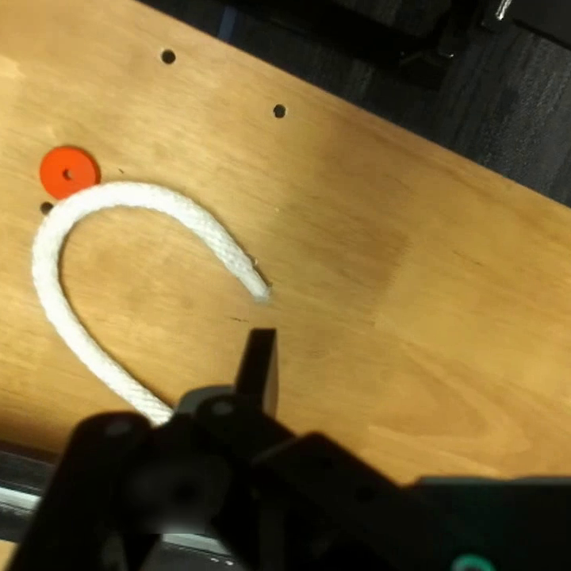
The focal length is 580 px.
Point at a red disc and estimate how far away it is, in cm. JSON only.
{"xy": [70, 173], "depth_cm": 39.7}
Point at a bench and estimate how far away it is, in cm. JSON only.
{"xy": [492, 316], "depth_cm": 45.3}
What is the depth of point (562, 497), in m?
0.092
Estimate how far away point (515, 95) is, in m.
1.150
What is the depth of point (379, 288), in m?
0.438
